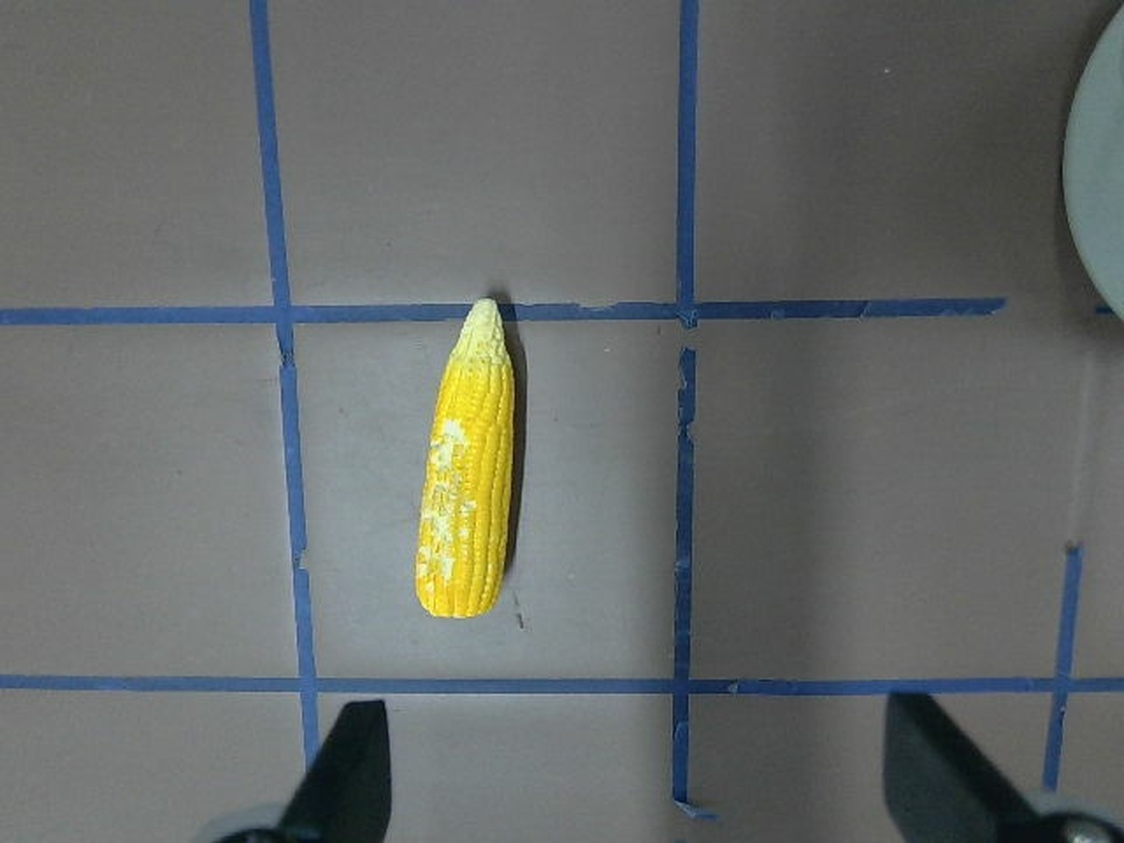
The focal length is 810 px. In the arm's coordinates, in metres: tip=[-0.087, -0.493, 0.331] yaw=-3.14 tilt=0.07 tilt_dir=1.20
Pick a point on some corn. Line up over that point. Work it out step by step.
Corn: pixel (466, 499)
Where the gripper would land: (602, 423)
Error right in the image ≈ -0.078 m
Error up in the image ≈ -0.038 m
Image right, in the arm's axes = (cos(yaw), sin(yaw)) = (cos(-3.14), sin(-3.14)) = (-1.000, -0.002)
Image up, in the arm's axes = (-sin(yaw), cos(yaw)) = (0.002, -1.000)
Move = error right × image right + error up × image up = -0.078 × (-1.000, -0.002) + (-0.038) × (0.002, -1.000) = (0.078, 0.038) m
New position = tip + move = (-0.087, -0.493) + (0.078, 0.038) = (-0.009, -0.455) m
Distance to move = √(0.078² + 0.038²) = 0.087 m
Lined up before the move (within 0.02 m)? 0.087 ≥ 0.02, so no
